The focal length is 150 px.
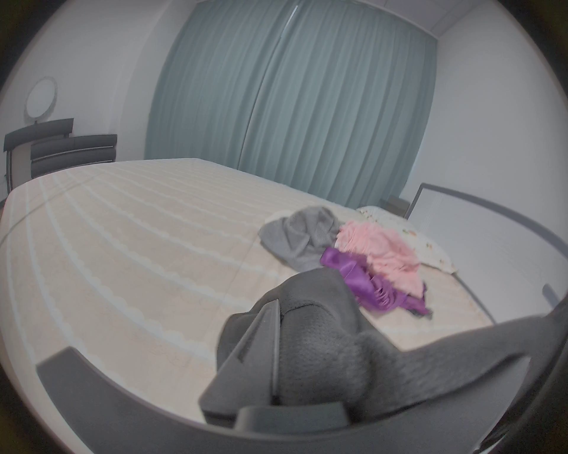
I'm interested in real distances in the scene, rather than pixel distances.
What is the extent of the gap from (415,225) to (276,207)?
1098 mm

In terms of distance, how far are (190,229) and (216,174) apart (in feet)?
2.079

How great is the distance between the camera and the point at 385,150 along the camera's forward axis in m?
1.235

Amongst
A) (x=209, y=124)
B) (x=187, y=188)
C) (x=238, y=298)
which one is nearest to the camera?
(x=238, y=298)

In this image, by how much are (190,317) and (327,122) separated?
1609 mm

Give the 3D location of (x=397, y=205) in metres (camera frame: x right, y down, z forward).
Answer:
(1.049, -0.196, 1.208)

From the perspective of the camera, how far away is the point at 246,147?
1.435 meters

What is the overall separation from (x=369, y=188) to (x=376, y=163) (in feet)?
0.870

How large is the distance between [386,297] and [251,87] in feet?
6.146

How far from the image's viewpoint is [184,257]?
225mm

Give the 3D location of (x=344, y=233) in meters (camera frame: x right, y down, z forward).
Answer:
(0.145, 0.014, 0.349)

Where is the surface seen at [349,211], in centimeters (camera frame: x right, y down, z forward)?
(47.4, -11.3, 105.4)

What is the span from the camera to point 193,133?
57.09 inches

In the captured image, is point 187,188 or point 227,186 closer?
point 187,188

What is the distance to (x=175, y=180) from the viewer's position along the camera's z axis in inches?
20.95

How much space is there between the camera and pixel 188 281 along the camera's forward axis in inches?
7.46

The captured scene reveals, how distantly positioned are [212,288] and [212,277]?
0.022m

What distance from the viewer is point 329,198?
149.1cm

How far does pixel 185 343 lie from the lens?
0.392 ft

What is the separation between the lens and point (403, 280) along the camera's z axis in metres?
0.285

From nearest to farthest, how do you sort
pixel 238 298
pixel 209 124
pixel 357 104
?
pixel 238 298 → pixel 357 104 → pixel 209 124

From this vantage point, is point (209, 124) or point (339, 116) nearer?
point (339, 116)
